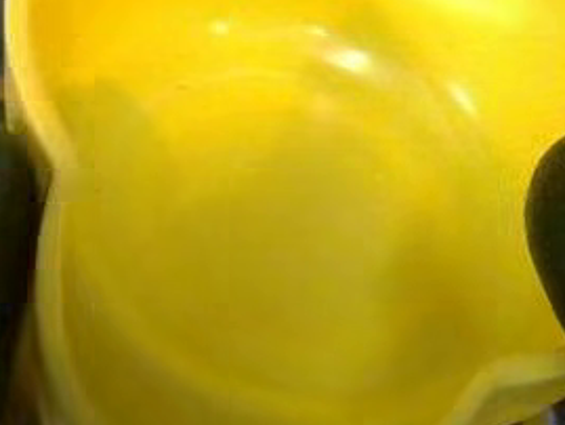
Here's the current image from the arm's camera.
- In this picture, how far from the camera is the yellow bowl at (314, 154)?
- About 151 mm from the camera.
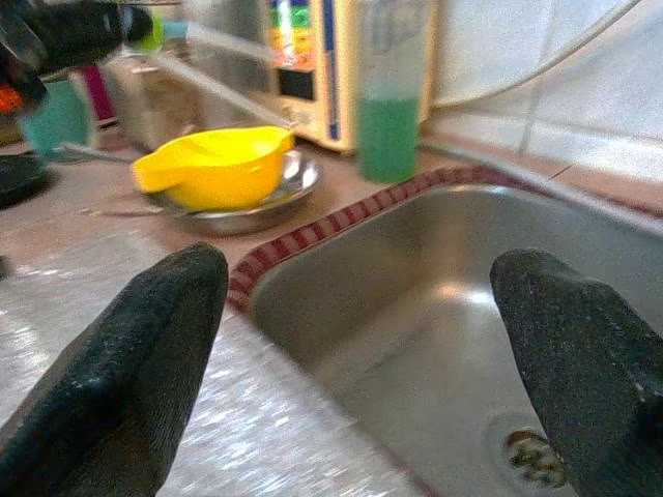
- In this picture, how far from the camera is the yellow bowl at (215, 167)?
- About 314 mm from the camera.
